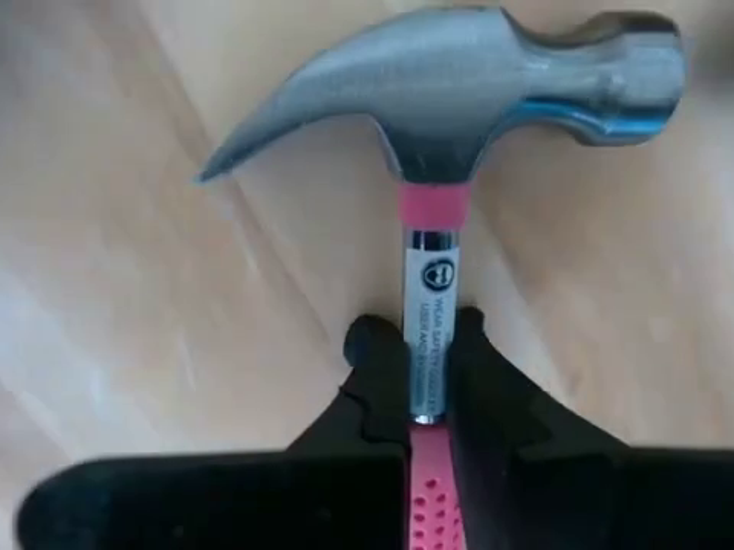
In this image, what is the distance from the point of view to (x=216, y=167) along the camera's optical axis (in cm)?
8.4

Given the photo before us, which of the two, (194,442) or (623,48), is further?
(194,442)

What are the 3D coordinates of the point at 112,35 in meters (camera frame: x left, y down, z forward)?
(0.040, -0.037, 0.078)

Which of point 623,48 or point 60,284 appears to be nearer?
point 623,48

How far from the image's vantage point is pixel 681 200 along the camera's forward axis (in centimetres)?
9.3

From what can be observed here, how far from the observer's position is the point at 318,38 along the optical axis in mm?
79

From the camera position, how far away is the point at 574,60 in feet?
0.239

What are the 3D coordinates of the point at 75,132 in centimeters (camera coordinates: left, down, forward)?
(4.9, -2.4, 8.4)

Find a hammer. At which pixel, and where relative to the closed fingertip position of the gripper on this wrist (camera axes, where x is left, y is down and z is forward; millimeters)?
(448, 92), offset (1, -47, -34)

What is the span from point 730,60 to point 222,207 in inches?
3.62

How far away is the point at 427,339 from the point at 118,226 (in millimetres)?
60

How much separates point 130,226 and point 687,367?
120mm

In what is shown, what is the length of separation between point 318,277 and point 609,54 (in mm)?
61

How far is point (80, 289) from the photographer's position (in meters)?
0.095

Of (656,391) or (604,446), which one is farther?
(656,391)

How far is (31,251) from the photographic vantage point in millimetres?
92

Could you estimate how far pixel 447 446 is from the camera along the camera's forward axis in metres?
0.090

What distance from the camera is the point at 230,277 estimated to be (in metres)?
0.096
